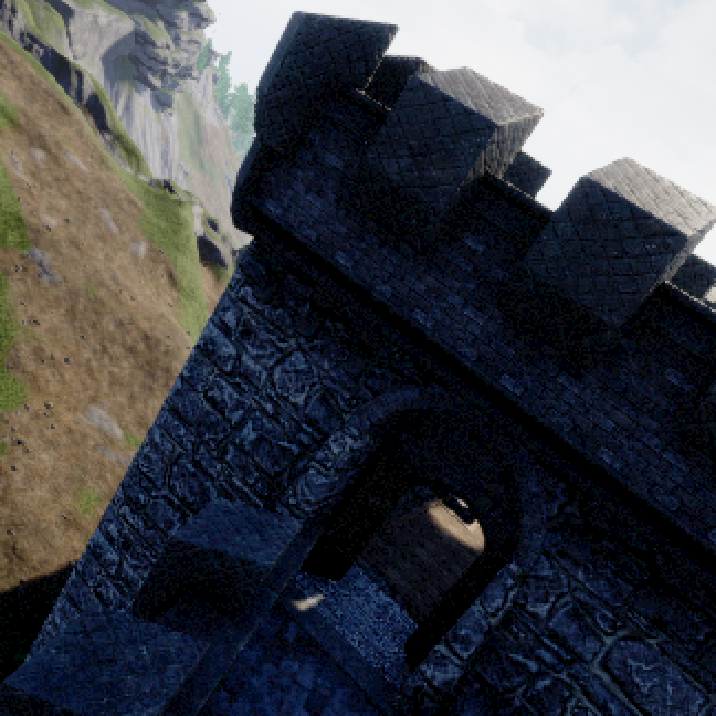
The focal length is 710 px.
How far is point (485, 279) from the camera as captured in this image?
31.1 ft

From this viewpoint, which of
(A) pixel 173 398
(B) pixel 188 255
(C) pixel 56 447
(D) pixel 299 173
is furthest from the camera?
(B) pixel 188 255

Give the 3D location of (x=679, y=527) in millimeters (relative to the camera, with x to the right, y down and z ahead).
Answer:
(3706, 1992, 8480)

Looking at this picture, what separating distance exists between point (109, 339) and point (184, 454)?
76.9ft

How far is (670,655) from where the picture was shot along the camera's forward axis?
9042 millimetres

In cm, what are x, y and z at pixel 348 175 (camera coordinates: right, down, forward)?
(-18, -258, 1029)

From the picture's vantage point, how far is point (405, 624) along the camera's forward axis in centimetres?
1245

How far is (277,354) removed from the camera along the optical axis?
37.6 ft

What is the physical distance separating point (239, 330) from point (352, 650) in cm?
549

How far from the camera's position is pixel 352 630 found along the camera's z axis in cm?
1142

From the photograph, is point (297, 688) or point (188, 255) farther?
point (188, 255)

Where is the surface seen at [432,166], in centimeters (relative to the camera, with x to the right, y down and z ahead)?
(90, -239, 919)

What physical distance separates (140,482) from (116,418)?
18.9 meters

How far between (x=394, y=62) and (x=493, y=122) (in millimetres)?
4264

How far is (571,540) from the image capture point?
9390 millimetres

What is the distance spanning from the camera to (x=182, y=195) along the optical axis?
5284 cm

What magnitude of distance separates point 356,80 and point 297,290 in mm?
3168

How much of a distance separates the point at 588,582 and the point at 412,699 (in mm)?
3216

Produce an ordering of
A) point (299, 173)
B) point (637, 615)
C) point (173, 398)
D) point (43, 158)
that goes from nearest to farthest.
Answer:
point (637, 615) → point (299, 173) → point (173, 398) → point (43, 158)

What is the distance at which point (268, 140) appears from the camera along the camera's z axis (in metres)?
10.5

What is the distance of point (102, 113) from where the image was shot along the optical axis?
5891 centimetres

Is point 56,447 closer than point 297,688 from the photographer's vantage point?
No

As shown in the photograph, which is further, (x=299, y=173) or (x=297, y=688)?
(x=299, y=173)
